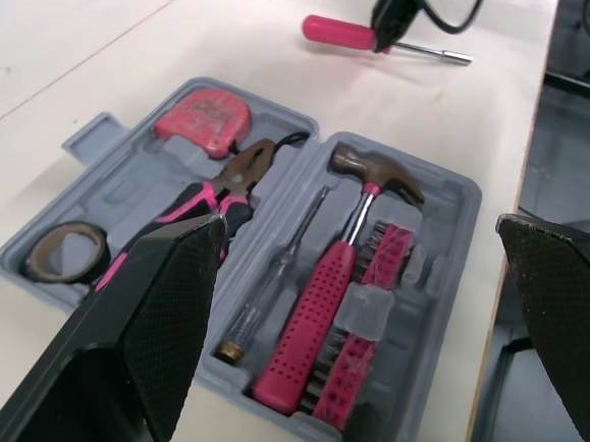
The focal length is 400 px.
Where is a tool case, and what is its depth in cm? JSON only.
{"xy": [137, 172], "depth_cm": 28.1}
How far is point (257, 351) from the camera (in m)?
0.222
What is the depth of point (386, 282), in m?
0.244
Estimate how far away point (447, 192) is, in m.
0.297
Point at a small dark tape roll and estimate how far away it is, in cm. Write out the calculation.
Location: (37, 269)
Edge pixels: (30, 251), (108, 253)
Size in the image = √((108 - 30)² + (253 - 251)²) = 78 px
Actual size ≈ 4.5 cm
Depth = focal length · actual size / size in the image = 400 · 4.5 / 78 = 23.1 cm
